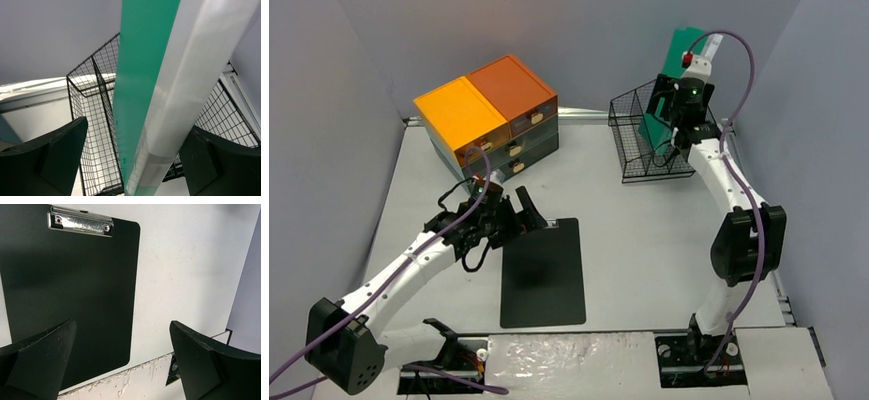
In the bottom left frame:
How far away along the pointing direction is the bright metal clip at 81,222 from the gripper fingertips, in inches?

~6.2 in

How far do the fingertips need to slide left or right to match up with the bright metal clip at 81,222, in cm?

6.5 cm left

